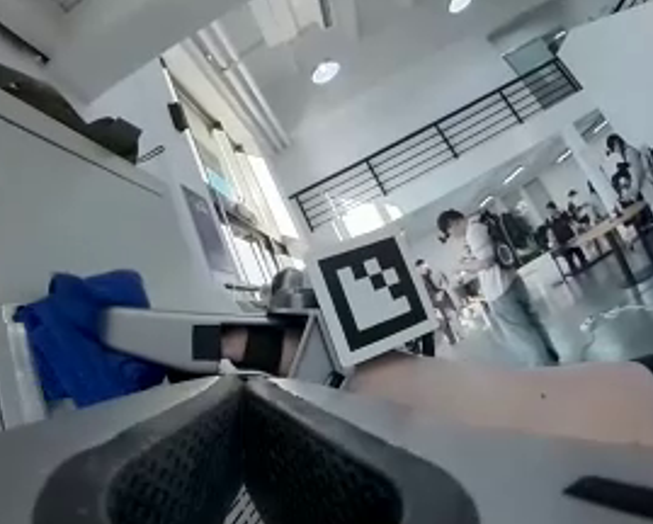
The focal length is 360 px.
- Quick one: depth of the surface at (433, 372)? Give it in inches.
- 9 inches.
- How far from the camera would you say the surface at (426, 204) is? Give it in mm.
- I'd say 6419 millimetres.
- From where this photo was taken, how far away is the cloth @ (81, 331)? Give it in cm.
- 18 centimetres.
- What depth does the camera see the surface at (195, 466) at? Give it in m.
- Depth: 0.09 metres.
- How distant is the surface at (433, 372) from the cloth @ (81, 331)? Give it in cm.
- About 21 centimetres apart.
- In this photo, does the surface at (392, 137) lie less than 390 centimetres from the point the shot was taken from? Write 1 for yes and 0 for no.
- 0
